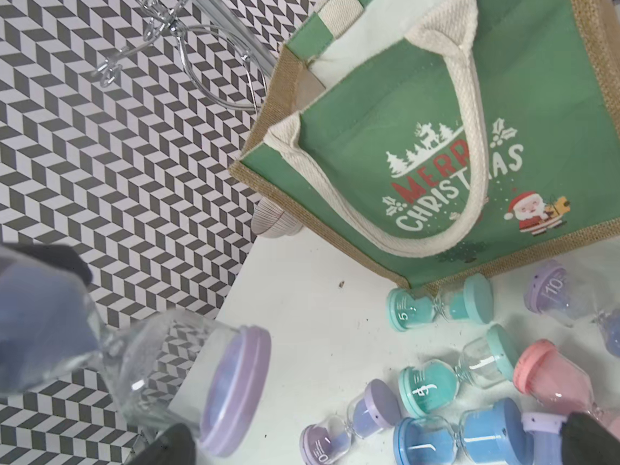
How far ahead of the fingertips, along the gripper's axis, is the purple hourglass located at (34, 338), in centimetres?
The purple hourglass located at (34, 338) is 1cm ahead.

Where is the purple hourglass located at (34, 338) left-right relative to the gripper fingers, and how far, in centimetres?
Should be 9cm left.

